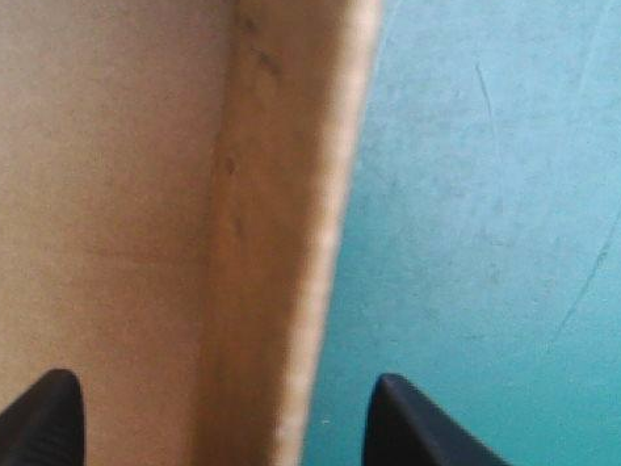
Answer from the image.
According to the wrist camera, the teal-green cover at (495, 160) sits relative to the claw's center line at 3.7 centimeters up.
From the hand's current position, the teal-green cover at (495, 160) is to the right.
